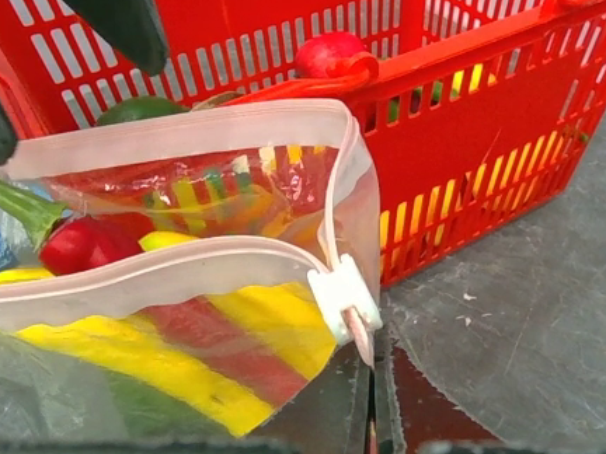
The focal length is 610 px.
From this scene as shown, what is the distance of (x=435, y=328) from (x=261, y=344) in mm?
329

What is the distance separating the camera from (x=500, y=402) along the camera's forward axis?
42.2 cm

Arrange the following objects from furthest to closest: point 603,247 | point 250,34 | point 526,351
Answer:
point 250,34
point 603,247
point 526,351

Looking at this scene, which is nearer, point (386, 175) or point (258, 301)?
point (258, 301)

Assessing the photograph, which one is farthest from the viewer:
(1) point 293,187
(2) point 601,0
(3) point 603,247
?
(3) point 603,247

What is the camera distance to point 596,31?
39.4 centimetres

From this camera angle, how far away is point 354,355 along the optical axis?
4.54 inches

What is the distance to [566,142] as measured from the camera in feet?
1.61

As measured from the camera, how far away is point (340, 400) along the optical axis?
0.303 feet

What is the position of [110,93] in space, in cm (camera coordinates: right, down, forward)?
(-16.3, -11.4, 55.5)

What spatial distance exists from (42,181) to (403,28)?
52.5 cm

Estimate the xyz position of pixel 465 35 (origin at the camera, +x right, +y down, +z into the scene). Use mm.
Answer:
(90, -105, 330)

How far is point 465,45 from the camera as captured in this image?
325mm

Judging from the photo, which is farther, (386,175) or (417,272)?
(417,272)

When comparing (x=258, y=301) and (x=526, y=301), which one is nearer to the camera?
(x=258, y=301)

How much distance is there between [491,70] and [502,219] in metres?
0.18

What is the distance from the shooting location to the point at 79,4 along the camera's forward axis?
0.755ft

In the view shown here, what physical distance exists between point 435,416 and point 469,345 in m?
0.40

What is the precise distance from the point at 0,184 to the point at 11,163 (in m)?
0.02

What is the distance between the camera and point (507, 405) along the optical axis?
16.53 inches

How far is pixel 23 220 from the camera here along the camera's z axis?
0.22 m

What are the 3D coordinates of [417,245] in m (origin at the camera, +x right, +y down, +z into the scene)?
(0.091, 0.015, 0.471)

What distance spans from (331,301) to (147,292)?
0.06 m
